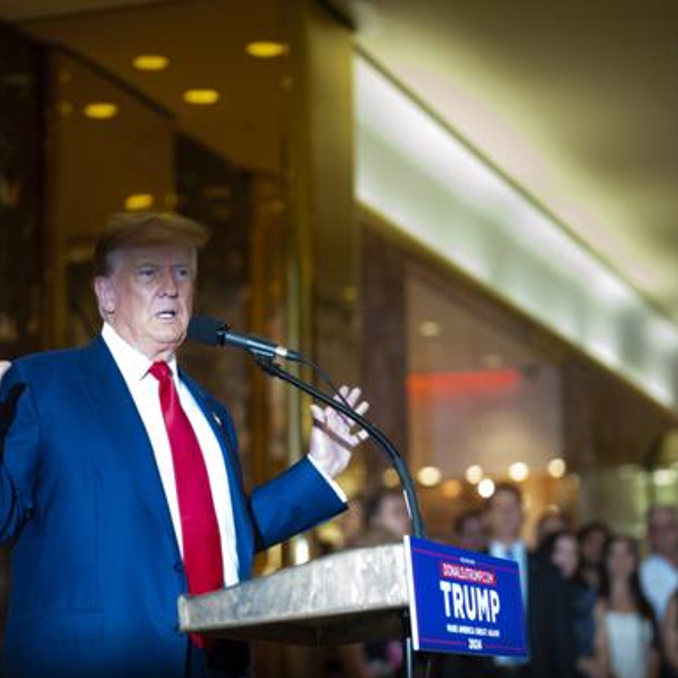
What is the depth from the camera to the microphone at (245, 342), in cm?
317.4
